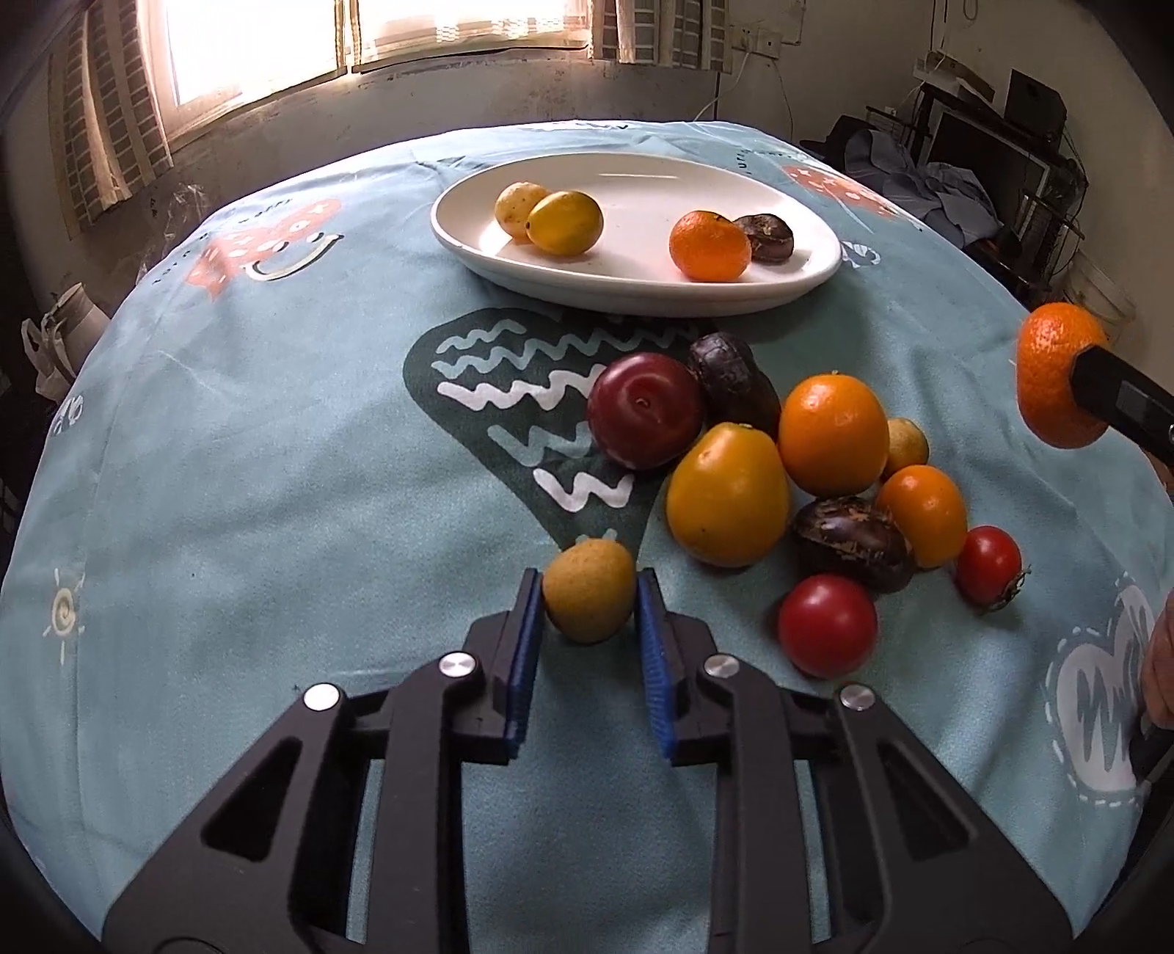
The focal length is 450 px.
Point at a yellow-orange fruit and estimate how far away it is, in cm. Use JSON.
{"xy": [728, 496], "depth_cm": 11.6}
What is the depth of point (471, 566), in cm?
13.0
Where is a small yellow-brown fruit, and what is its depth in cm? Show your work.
Position in the image: (589, 599)
Opposite edges: (542, 591), (635, 591)
Size in the image = 635 - 542 = 93 px
Physical size ~ 2.4 cm
Distance from the camera = focal length * physical size / size in the image = 450 * 2.4 / 93 = 11.6 cm
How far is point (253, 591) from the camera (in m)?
0.116
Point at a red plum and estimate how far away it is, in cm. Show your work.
Position in the image: (646, 409)
Opposite edges: (610, 458), (681, 363)
Size in the image = sqrt((681 - 610)**2 + (458 - 363)**2) = 119 px
Physical size ~ 3.8 cm
Distance from the camera = focal length * physical size / size in the image = 450 * 3.8 / 119 = 14.4 cm
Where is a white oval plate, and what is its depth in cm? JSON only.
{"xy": [646, 283], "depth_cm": 16.4}
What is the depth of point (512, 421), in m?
0.163
